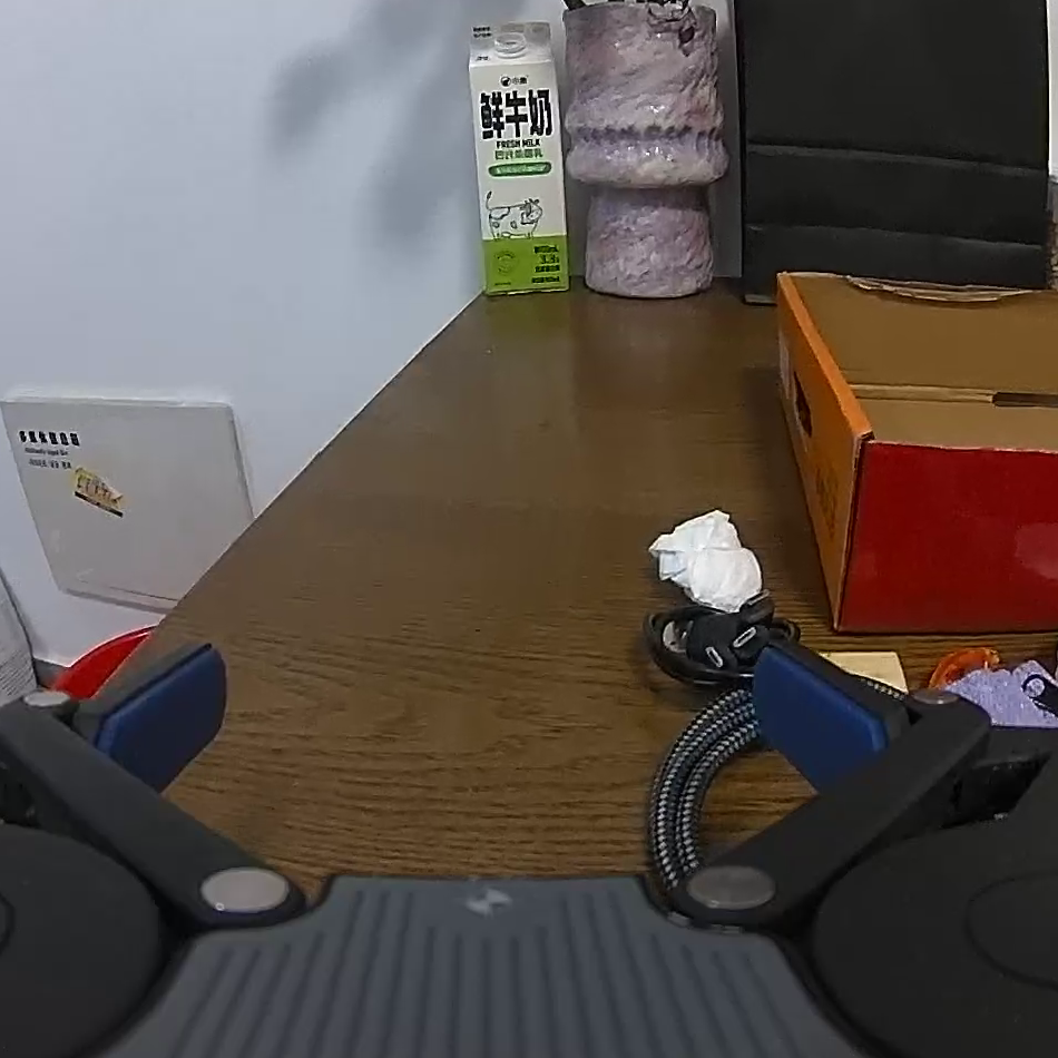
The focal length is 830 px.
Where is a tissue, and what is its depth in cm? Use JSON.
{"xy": [705, 554], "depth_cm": 27.9}
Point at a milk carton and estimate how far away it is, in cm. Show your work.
Pixel: (512, 56)
Edge pixels: (475, 161), (562, 155)
Size in the image = sqrt((562 - 475)^2 + (161 - 155)^2) = 87 px
Physical size ≈ 7.3 cm
Depth = focal length * physical size / size in the image = 830 * 7.3 / 87 = 69.6 cm
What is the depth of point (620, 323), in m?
0.613
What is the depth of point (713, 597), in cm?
27.0
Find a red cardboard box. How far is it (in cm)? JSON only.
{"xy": [996, 473], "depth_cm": 22.1}
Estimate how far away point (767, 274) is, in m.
0.635
